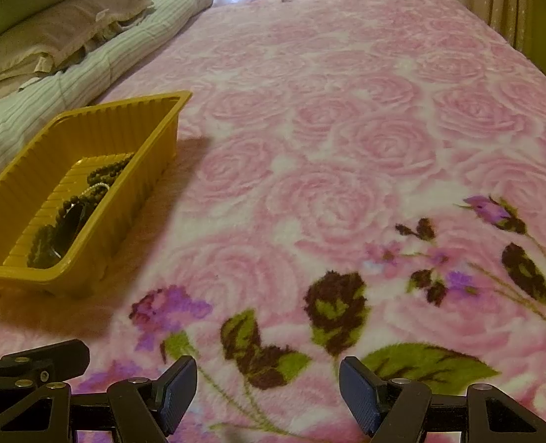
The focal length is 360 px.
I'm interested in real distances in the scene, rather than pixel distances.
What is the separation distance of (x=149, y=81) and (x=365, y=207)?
1.874ft

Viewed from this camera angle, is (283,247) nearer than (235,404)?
No

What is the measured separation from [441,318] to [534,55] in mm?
2197

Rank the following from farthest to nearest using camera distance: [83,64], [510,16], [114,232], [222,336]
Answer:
[510,16] > [83,64] > [114,232] > [222,336]

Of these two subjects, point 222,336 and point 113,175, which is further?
point 113,175

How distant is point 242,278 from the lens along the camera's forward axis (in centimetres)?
25.7

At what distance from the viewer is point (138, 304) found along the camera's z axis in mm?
254

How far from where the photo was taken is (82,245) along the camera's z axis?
0.228 m

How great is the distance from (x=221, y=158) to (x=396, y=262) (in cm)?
22.0

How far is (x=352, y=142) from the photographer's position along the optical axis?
366 mm

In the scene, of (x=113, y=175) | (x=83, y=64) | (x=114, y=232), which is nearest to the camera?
(x=114, y=232)

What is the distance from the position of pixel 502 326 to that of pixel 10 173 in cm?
49.0

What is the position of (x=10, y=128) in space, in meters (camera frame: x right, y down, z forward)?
(-0.413, -0.164, 0.468)

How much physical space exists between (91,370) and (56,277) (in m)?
0.068

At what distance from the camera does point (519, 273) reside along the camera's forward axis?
21.3 centimetres

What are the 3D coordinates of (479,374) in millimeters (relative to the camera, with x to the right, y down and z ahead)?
(117, 82, 171)

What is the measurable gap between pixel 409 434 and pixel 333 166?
0.974 feet

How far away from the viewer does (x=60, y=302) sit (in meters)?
0.267

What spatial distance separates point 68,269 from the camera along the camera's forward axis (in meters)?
0.216

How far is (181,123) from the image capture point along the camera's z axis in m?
0.475

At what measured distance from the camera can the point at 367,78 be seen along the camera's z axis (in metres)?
0.494

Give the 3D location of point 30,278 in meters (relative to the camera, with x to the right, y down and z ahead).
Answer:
(-0.166, 0.034, 0.213)

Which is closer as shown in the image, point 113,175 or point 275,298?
point 275,298
